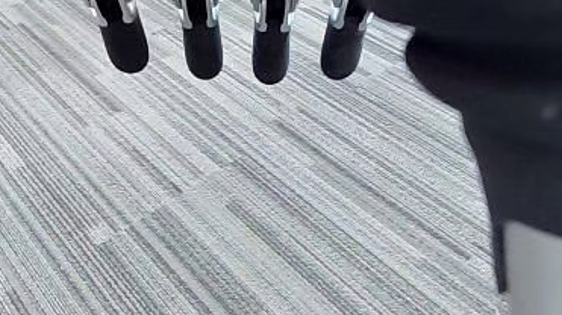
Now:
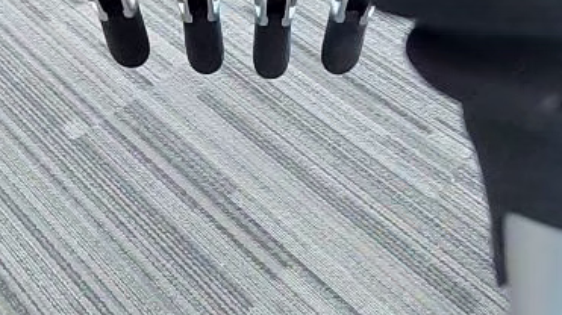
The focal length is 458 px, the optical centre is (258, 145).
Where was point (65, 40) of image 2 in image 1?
[101, 144]
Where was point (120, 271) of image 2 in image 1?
out of view
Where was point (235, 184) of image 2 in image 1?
[262, 303]
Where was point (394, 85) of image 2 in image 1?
[427, 206]
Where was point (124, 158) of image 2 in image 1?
[148, 268]
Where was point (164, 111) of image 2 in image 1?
[192, 220]
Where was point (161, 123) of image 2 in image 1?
[188, 232]
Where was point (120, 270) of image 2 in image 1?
out of view
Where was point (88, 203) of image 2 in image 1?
out of view
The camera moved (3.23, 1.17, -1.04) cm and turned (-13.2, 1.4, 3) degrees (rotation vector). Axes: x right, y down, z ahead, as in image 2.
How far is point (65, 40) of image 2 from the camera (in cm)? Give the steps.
Same point in image 1: (101, 144)
Lens distortion: small
With the camera's turn undone = (101, 144) rotated by (13.2, -1.4, -3) degrees = (81, 45)
Shift in x = 81 - 65 = 16 px
Pixels from centre = 81 - 258 = -177 px
Depth = (focal length * move right - pixels from centre * move ahead) / shift = (458 * 3.23 - (-177) * (-1.04)) / 16 = (1479.34 - 184.08) / 16 = 1295.26 / 16 = 81.0 cm
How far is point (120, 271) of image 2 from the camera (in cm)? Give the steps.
Same point in image 1: out of view, so can't triangulate
Depth ~ 60.8 cm
